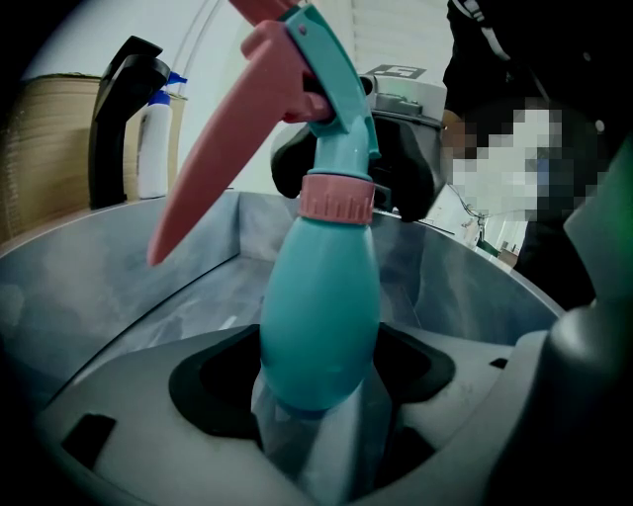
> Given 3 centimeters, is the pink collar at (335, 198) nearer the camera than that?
No
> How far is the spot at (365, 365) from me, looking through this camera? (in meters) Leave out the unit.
0.068
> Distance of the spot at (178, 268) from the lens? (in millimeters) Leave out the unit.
161
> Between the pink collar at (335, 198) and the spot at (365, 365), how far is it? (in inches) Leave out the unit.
3.4
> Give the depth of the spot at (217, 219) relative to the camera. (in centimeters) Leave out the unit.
21.9
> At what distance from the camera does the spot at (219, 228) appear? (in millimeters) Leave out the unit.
228
